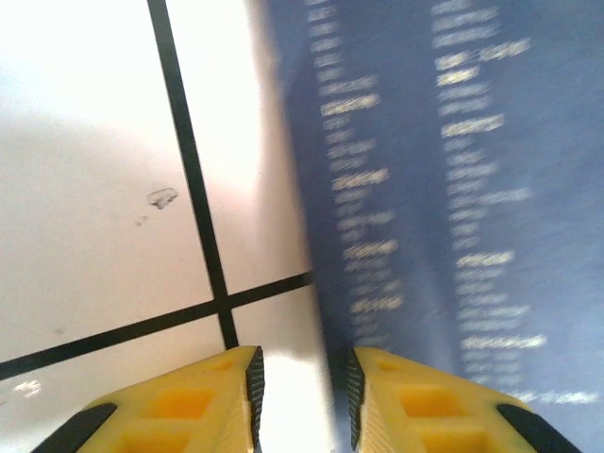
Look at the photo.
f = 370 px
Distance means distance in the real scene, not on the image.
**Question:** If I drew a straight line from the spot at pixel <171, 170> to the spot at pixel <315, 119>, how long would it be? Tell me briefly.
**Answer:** My estimate is 36 millimetres.

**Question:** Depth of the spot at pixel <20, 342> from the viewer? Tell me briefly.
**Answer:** About 82 millimetres.

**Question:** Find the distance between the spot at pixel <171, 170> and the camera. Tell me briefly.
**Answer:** Its depth is about 87 millimetres.

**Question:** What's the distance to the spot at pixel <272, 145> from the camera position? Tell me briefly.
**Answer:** I'd say 95 millimetres.

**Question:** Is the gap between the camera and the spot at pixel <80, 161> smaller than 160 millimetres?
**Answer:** Yes

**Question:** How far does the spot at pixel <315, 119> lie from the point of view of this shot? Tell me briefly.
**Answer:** Roughly 90 millimetres from the viewpoint.

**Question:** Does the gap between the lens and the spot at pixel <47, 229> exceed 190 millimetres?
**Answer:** No

